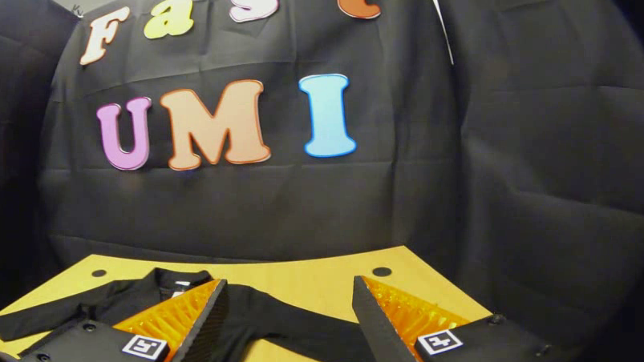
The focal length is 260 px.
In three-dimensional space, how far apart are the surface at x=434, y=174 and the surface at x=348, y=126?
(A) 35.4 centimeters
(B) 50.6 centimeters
(A)
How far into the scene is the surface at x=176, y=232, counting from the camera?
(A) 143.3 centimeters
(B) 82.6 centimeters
(B)
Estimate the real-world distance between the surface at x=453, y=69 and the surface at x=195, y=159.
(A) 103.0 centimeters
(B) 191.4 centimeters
(A)
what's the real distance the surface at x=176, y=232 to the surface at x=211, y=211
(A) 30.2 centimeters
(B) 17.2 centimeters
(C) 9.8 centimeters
(B)
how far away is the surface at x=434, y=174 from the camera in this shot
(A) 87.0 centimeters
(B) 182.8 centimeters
(A)
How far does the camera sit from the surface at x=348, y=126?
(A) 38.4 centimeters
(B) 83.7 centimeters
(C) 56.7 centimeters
(B)
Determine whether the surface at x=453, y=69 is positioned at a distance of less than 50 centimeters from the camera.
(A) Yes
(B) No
(B)
